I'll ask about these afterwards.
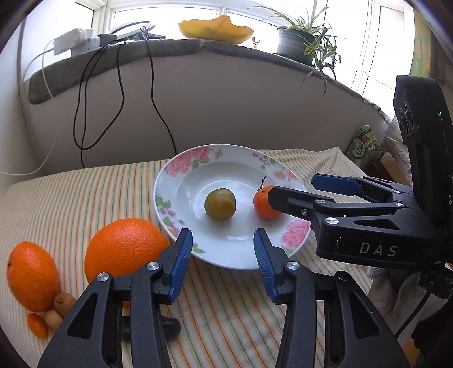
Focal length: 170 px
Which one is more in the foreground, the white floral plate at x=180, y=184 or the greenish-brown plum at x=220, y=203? the greenish-brown plum
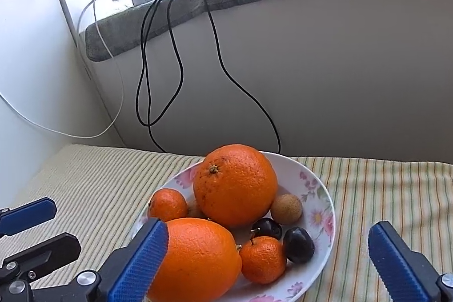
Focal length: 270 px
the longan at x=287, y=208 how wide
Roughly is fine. 26 millimeters
